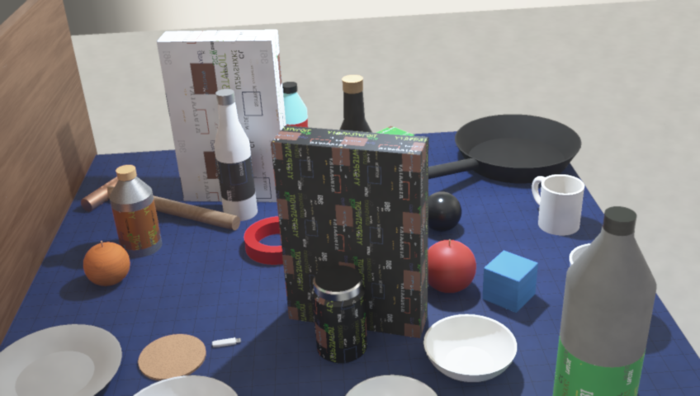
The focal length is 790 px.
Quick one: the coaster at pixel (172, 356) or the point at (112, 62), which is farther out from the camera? point at (112, 62)
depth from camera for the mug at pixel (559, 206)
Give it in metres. 1.28
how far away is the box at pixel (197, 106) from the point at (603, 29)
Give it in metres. 4.28
